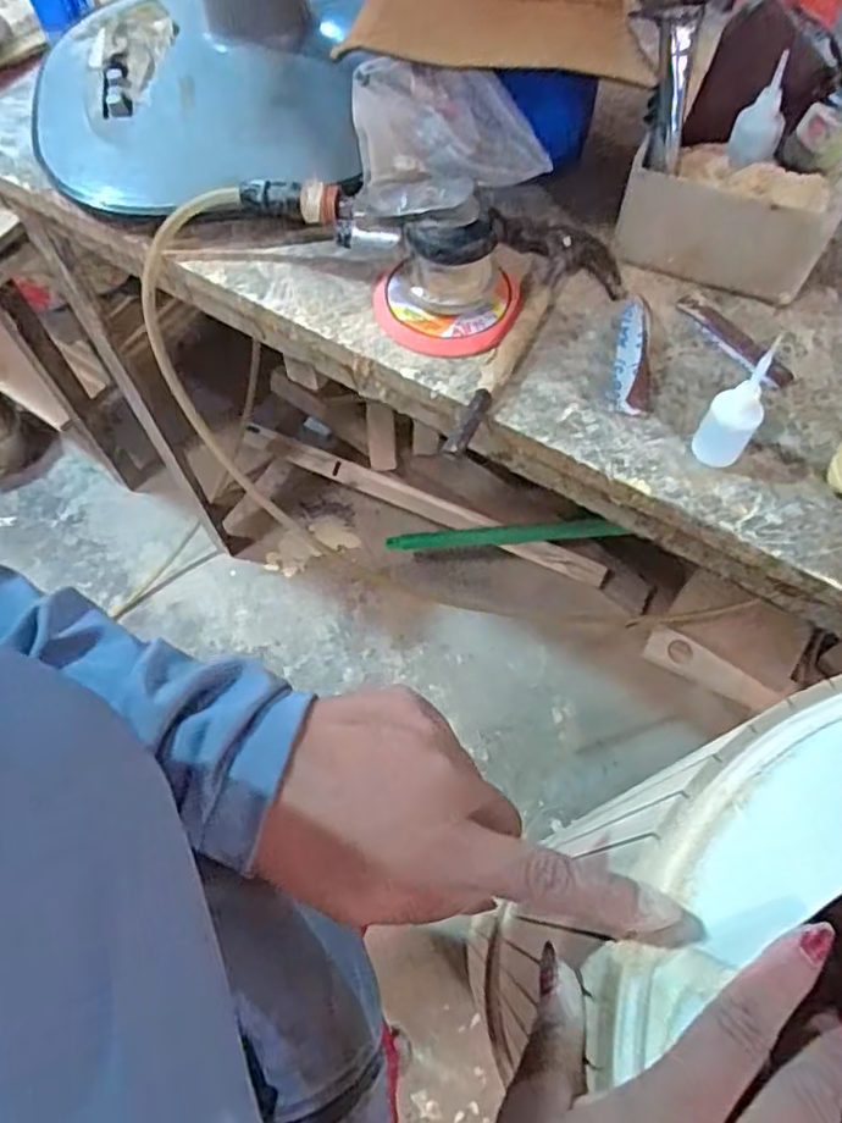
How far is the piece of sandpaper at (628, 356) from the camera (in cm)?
54.8
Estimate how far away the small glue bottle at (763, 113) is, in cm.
51.5
